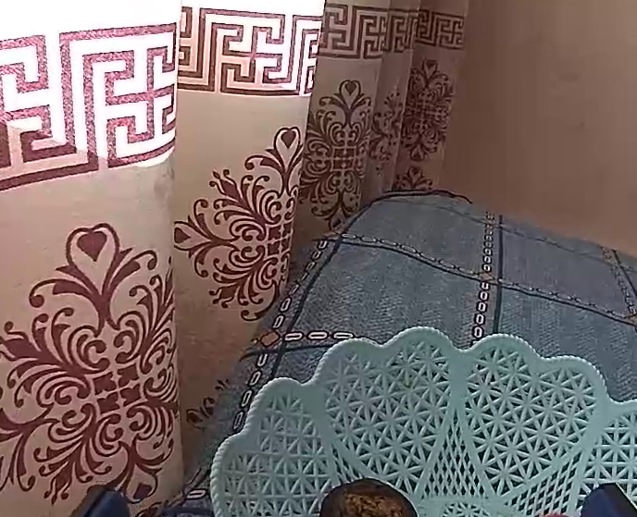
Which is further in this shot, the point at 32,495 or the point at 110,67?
the point at 32,495

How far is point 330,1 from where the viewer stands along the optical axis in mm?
461

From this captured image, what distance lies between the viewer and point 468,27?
1.031 metres

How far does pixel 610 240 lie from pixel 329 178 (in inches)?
32.56

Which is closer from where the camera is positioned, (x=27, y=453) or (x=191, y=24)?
(x=27, y=453)

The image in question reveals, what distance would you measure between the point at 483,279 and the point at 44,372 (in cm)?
31.8

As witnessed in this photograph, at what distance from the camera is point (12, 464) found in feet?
0.618

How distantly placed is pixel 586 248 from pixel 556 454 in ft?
1.107

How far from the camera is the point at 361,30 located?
18.80 inches

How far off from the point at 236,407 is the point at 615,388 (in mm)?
233

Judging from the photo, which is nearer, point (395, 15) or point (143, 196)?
point (143, 196)

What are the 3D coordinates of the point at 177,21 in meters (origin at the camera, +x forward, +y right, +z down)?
(0.192, -0.052, -0.087)

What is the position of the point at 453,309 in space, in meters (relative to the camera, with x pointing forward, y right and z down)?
(0.375, 0.090, 0.033)

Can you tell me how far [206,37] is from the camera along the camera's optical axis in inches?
11.86

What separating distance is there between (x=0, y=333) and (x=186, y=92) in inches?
7.36

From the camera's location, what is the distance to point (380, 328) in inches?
13.47

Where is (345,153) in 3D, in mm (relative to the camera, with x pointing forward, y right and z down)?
(530, 25, -99)

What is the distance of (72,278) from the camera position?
19.4 cm

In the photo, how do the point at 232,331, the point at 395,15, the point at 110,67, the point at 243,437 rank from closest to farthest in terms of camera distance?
the point at 110,67 < the point at 243,437 < the point at 232,331 < the point at 395,15

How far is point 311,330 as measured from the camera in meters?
0.339

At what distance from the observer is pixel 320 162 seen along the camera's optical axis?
20.81 inches

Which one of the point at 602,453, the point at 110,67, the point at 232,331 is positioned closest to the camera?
the point at 110,67

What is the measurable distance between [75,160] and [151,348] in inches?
3.60
